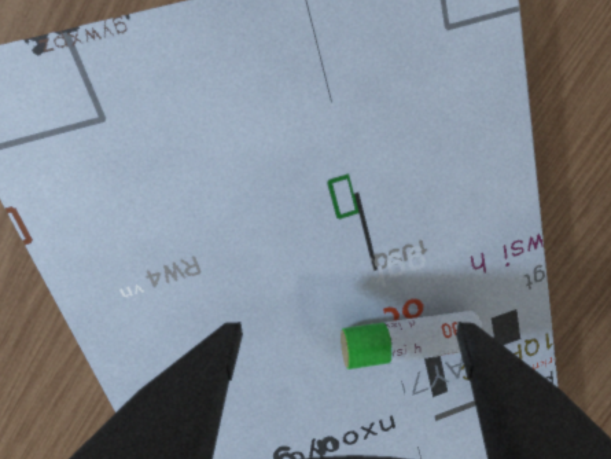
the spot at <306, 374>-the book at <284, 191> closer to camera: the book at <284, 191>
the spot at <326, 13>-the spot at <173, 330> closer to camera: the spot at <326, 13>
the spot at <47, 406>-the spot at <39, 179> closer to camera: the spot at <39, 179>
the battery at <402, 340> distance to camera: 6 inches
